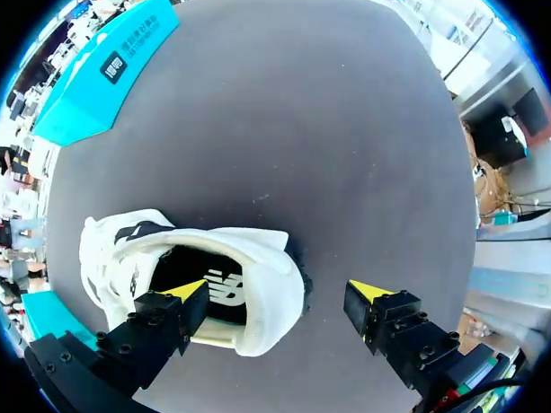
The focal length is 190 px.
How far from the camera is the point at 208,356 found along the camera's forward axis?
173 millimetres

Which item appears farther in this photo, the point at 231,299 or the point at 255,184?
the point at 255,184

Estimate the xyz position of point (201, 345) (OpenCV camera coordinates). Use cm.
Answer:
(-9.2, 17.1, 17.6)

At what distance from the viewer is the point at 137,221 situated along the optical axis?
15.5cm

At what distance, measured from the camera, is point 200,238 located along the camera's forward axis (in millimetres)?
106

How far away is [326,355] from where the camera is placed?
168 millimetres

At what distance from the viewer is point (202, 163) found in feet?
0.68

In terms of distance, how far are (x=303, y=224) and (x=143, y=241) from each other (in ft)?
0.48

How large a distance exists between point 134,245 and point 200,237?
5.2cm

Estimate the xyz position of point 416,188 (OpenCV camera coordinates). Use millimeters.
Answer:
(177, -25, 191)

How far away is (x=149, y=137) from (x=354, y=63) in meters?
0.34

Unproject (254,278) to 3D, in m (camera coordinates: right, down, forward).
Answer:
(-0.010, 0.035, 0.088)

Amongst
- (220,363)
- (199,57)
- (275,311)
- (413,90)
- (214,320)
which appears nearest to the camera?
(275,311)

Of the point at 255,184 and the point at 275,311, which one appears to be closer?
the point at 275,311

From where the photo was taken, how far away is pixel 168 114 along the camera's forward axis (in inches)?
8.74

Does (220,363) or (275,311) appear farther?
(220,363)

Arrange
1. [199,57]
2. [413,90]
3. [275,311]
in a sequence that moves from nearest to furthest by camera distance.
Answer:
[275,311], [413,90], [199,57]

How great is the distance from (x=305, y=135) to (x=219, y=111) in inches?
4.47

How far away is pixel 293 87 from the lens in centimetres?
21.7

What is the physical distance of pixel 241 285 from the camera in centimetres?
14.6

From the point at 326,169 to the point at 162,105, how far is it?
260 millimetres

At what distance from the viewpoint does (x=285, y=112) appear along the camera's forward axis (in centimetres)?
21.2

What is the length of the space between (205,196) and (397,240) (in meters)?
0.22
